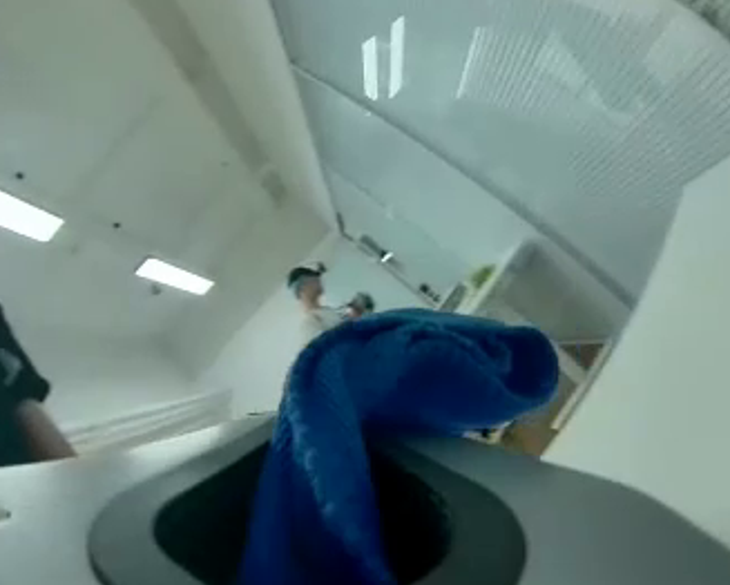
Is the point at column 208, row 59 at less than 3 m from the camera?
Yes
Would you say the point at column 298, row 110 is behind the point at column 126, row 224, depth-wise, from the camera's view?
No
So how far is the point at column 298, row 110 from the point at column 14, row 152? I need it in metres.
1.79
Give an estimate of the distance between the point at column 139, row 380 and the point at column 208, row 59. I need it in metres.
3.19
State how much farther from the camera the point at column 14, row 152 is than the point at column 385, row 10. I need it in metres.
0.32
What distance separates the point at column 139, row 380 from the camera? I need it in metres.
3.11
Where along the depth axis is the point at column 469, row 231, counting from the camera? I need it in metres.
1.91
